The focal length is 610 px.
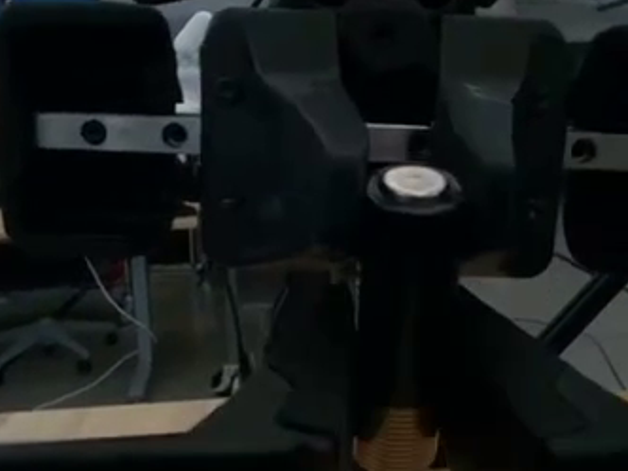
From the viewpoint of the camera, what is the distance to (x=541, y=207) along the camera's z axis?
0.14m

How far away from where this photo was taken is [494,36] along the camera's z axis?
5.16 inches

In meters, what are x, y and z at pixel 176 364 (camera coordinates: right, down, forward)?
(-0.660, 0.618, 3.009)

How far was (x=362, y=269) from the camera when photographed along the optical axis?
0.273ft

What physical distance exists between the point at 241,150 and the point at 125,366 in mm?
3115

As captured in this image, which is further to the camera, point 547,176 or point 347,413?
point 547,176

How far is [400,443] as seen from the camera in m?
0.09

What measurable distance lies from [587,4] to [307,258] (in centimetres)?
541.6

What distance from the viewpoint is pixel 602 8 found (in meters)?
4.69

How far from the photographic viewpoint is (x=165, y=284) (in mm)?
4232

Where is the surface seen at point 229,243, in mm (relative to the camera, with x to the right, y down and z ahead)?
(-18, 1, 133)

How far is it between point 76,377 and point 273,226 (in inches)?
124.51

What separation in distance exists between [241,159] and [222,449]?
3.76 inches

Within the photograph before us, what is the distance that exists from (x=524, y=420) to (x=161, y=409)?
2.333ft

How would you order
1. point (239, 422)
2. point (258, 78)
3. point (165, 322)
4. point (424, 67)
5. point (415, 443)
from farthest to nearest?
point (165, 322), point (424, 67), point (258, 78), point (415, 443), point (239, 422)

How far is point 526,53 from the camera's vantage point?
130mm

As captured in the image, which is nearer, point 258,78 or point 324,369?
point 324,369

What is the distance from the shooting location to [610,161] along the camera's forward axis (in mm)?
150

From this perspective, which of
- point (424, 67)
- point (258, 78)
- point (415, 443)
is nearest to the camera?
point (415, 443)

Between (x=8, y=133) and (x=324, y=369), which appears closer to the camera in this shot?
(x=324, y=369)

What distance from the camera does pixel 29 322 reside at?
11.707ft

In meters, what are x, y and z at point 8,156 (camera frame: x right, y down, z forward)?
(-0.075, -0.020, 0.152)

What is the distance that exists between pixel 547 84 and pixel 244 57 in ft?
0.22
